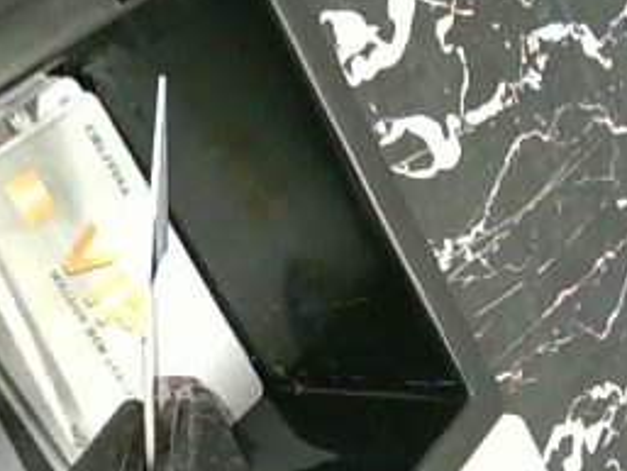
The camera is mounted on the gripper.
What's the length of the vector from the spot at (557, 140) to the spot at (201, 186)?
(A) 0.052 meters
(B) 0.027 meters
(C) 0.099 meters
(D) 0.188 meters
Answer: (D) 0.188 meters
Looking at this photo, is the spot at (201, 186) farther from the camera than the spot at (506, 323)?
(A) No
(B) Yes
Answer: (A) No
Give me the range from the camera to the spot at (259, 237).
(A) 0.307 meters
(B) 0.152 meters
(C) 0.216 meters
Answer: (C) 0.216 meters
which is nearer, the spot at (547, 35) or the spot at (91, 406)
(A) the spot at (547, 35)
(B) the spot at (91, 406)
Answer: (B) the spot at (91, 406)
